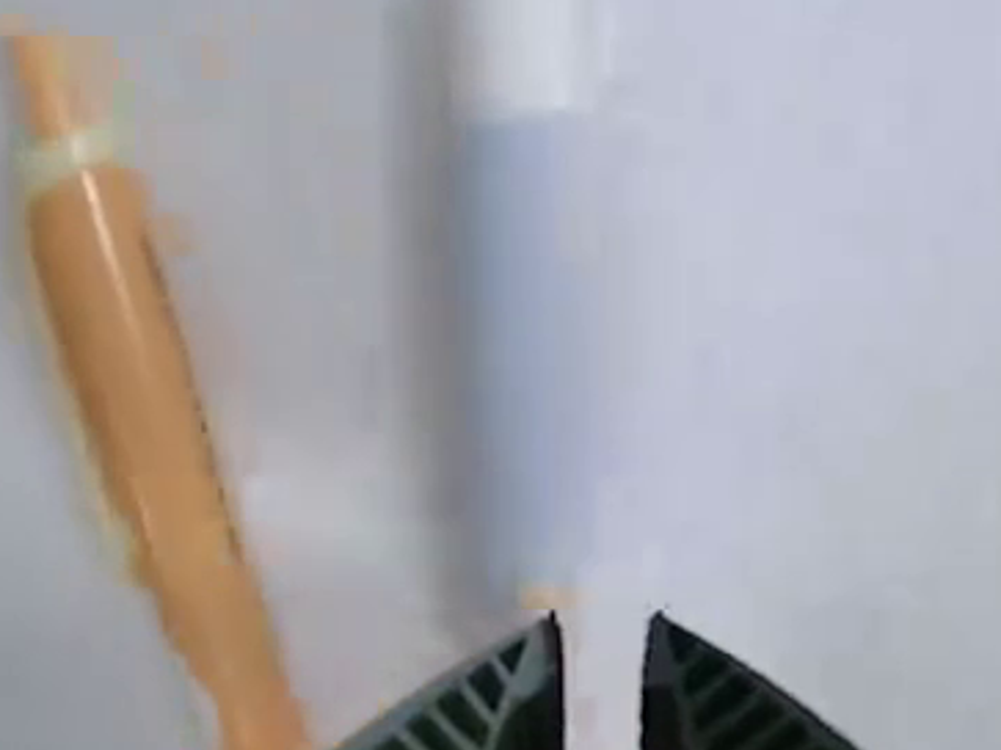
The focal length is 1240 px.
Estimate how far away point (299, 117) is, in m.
0.135
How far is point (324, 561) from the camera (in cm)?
15.0
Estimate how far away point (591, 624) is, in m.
0.154
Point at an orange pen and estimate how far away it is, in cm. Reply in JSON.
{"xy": [150, 464], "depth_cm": 14.3}
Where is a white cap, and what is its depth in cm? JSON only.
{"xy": [525, 37], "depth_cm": 13.3}
